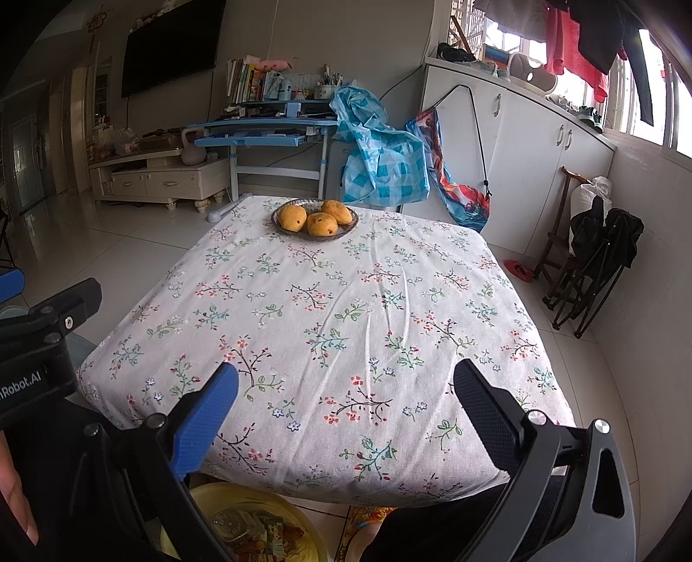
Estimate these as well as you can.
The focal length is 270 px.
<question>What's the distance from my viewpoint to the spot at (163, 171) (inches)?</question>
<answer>51.5 in</answer>
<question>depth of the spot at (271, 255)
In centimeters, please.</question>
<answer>37.6 cm</answer>
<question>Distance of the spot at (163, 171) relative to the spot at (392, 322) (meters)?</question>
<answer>1.804 m</answer>
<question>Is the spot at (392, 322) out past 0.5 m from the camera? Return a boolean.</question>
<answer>false</answer>
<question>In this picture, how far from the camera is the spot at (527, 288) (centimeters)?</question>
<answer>120.5 cm</answer>
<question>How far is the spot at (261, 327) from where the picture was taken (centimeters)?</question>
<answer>26.5 cm</answer>
